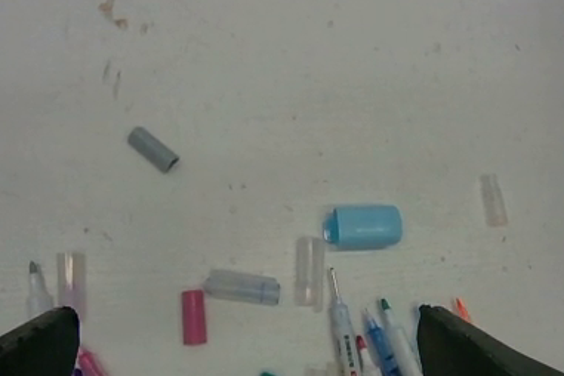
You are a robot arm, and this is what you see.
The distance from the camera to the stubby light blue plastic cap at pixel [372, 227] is 34.1 centimeters.
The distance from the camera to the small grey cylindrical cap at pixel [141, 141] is 34.0 centimeters.
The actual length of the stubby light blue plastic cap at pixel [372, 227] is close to 4.6 centimeters.
